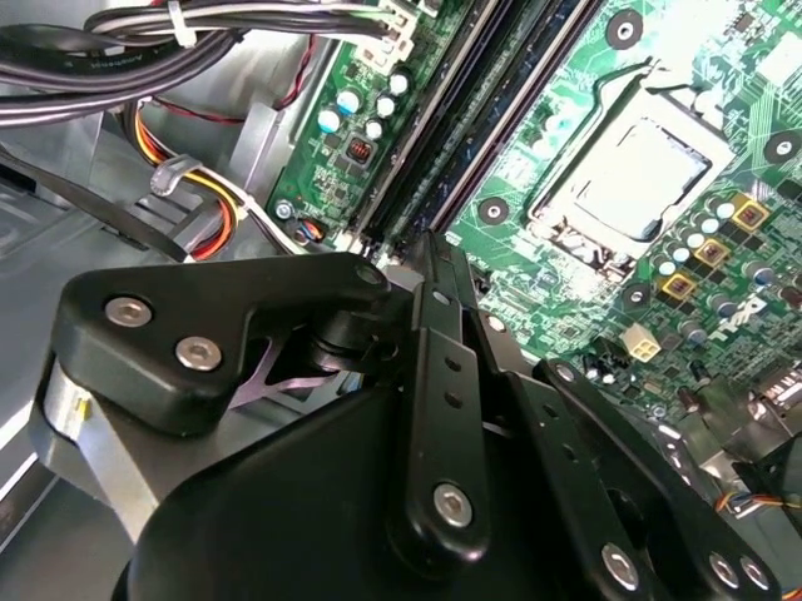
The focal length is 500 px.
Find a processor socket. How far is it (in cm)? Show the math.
Pixel: (644, 157)
Opposite edges: (573, 138), (687, 207)
Apparent size = sqrt((687 - 573)**2 + (207 - 138)**2) = 133 px
True size ~ 5.2 cm
Depth = focal length * true size / apparent size = 500 * 5.2 / 133 = 19.5 cm
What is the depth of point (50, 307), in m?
0.121
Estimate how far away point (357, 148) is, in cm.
18.4
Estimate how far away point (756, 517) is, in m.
0.210
